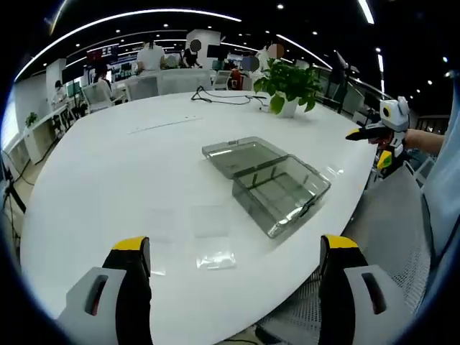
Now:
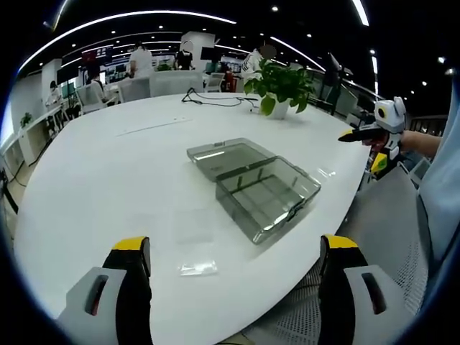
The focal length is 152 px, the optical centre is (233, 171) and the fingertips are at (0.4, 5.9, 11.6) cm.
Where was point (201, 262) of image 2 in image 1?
[218, 256]
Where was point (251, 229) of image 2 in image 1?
[267, 224]
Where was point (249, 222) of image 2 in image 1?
[266, 217]
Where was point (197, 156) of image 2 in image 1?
[211, 153]
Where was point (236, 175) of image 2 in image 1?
[252, 172]
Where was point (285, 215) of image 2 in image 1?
[297, 210]
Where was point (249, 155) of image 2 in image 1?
[262, 153]
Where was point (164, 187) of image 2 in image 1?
[180, 184]
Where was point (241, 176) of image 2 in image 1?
[256, 173]
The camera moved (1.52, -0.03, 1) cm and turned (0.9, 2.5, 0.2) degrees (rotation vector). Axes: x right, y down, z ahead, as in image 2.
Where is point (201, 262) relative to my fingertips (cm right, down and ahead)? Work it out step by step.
Match in image 1: (218, 256)
Lens distortion: too large to triangulate
Depth by eye ~ 16.4 cm
Right of the camera ~ -4.2 cm
Down from the camera ~ 11.5 cm
Offset = (right, down, depth) - fingertips = (-4.2, 11.5, 16.4) - (0.4, 5.9, 11.6) = (-4.6, 5.6, 4.8) cm
If I closed now, would that point be between the fingertips? no
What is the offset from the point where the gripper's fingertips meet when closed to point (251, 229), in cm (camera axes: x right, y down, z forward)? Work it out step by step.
Match in image 1: (267, 224)
Lens distortion: small
Corrected for the turn = (267, 224) rotated by (-0.9, -2.5, -0.2) degrees = (260, 226)
Parallax in x = 260 - 251 = 9 px, too small to triangulate
Depth by eye ~ 18.8 cm
Right of the camera ~ 2.3 cm
Down from the camera ~ 7.6 cm
Offset = (right, down, depth) - fingertips = (2.3, 7.6, 18.8) - (0.4, 5.9, 11.6) = (1.9, 1.7, 7.2) cm
If I closed now, would that point be between the fingertips? no
